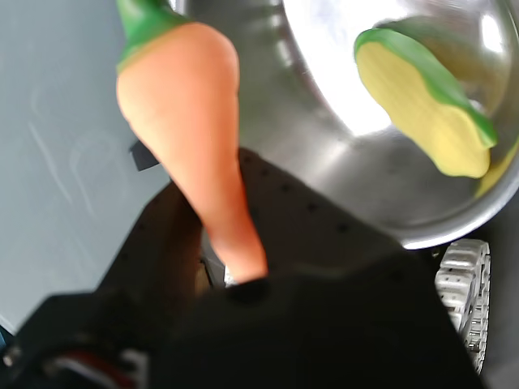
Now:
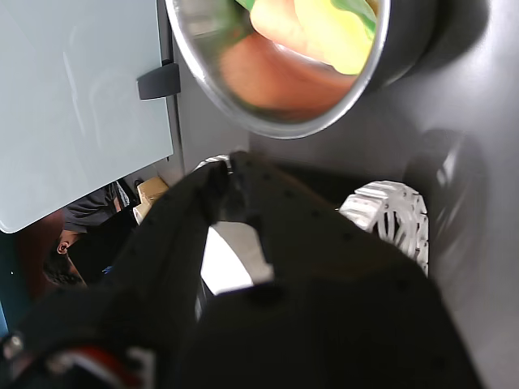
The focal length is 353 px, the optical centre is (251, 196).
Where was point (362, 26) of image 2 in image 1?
[477, 128]
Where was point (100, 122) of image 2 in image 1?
[101, 206]
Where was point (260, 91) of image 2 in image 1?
[323, 176]
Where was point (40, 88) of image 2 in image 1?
[25, 188]
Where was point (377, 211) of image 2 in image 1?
[468, 285]
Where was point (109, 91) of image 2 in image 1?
[103, 171]
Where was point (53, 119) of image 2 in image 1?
[48, 217]
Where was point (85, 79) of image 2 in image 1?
[73, 165]
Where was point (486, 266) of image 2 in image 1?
out of view
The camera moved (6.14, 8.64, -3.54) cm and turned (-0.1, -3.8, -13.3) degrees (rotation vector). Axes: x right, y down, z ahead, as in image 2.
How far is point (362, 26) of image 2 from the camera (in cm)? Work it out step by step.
In image 1: (477, 128)
Lens distortion: too large to triangulate
Estimated depth ≈ 16.3 cm
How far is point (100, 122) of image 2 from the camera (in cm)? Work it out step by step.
In image 1: (101, 206)
Lens distortion: too large to triangulate
Estimated depth ≈ 50.9 cm
